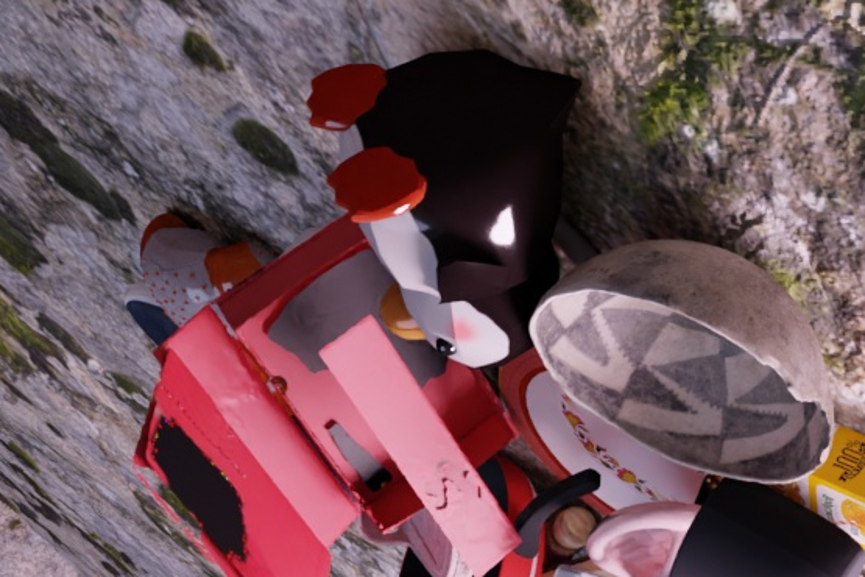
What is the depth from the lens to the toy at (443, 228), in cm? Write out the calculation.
Opposite edges: (469, 49), (469, 367)
Physical span parallel to the image plane: about 18.0 cm
Span in the image = 367 - 49 = 318 px
Focal length: about 1430 px
Distance from the camera = focal length * physical span / span in the image = 1430 * 18.0 / 318 = 80.9 cm
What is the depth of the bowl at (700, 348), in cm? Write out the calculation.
Opposite edges: (550, 288), (827, 457)
Physical span parallel to the image plane: about 18.1 cm
Span in the image = sqrt((827 - 550)^2 + (457 - 288)^2) = 324 px
Distance from the camera = focal length * physical span / span in the image = 1430 * 18.1 / 324 = 79.9 cm
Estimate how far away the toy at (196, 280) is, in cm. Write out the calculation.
Opposite edges: (154, 355), (270, 253)
Physical span parallel to the image plane: about 13.0 cm
Span in the image = sqrt((270 - 154)^2 + (355 - 253)^2) = 154 px
Distance from the camera = focal length * physical span / span in the image = 1430 * 13.0 / 154 = 120.7 cm
